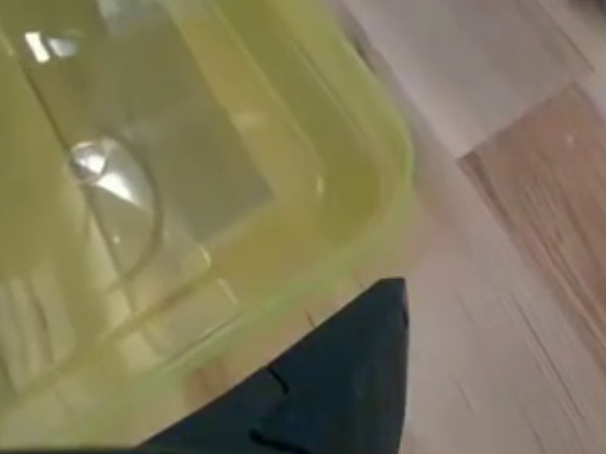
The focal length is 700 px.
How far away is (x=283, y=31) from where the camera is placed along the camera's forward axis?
19.6 centimetres

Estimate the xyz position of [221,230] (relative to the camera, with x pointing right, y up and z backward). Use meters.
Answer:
(-0.019, -0.001, -0.188)

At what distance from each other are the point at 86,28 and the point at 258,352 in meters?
0.106

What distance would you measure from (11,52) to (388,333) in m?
0.174

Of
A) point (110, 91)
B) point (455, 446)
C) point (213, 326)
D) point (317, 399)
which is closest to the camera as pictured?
point (317, 399)

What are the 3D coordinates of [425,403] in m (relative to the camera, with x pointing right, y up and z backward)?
(0.029, -0.041, -0.163)

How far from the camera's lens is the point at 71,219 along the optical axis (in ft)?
0.660

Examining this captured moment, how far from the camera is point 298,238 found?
0.182 metres

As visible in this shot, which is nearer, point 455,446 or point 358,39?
point 455,446

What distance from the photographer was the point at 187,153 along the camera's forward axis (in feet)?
0.642

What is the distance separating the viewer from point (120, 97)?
205 mm

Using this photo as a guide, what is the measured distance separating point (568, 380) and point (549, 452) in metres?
0.017

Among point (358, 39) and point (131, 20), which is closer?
point (358, 39)

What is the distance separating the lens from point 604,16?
6.68 inches

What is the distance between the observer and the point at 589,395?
0.500ft

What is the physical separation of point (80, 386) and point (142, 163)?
58 mm

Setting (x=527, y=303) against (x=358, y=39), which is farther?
(x=358, y=39)

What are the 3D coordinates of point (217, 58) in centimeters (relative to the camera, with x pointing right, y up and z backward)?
(-2.2, 4.6, -20.0)

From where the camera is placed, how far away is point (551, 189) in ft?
0.540

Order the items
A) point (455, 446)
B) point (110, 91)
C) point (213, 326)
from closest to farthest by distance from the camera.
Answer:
point (455, 446) → point (213, 326) → point (110, 91)

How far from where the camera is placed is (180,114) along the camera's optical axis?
0.653 feet

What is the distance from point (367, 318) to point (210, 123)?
118 mm

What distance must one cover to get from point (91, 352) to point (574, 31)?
14.8cm
